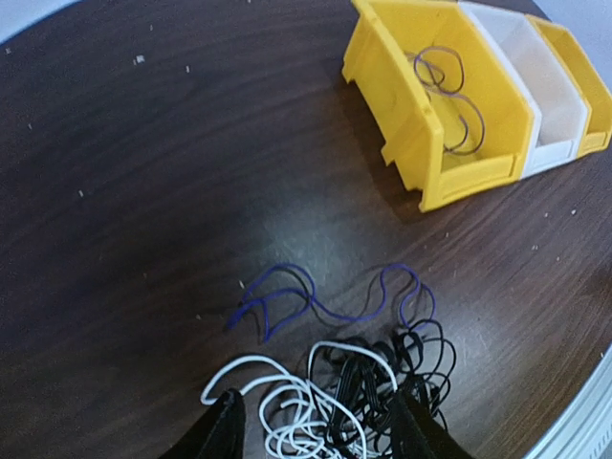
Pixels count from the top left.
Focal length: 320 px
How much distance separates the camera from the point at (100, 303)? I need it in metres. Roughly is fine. 0.20m.
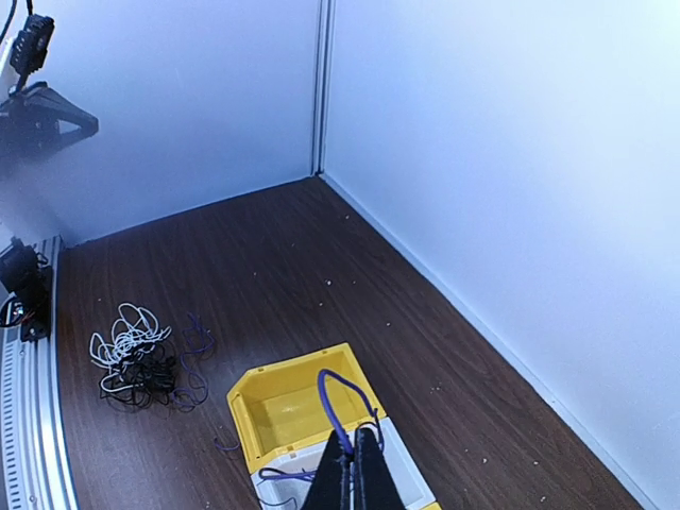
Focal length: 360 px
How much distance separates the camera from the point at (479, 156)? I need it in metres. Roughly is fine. 0.54m.
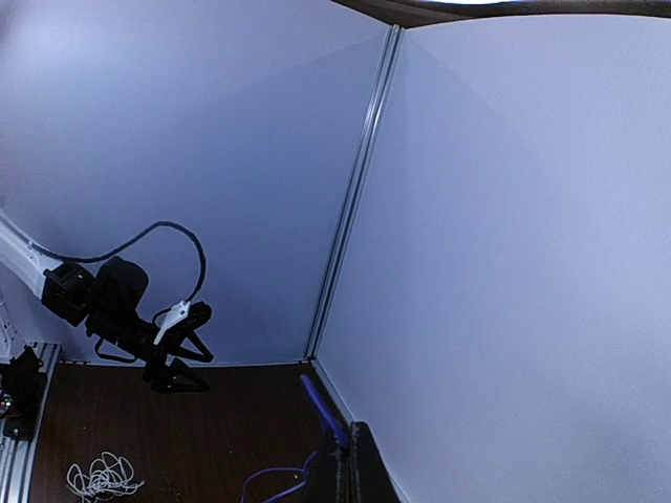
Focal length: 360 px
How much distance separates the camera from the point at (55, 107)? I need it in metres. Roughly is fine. 0.52m.
